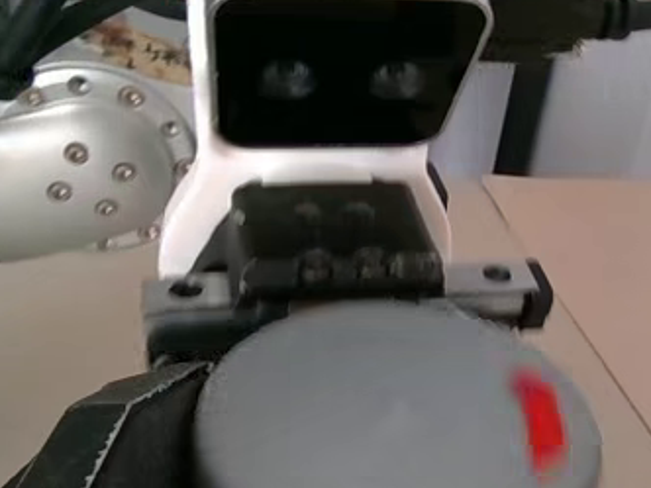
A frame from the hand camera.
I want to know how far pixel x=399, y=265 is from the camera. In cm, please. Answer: 13.7
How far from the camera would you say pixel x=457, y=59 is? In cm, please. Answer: 12.4
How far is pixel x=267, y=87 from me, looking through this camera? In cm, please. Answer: 12.7
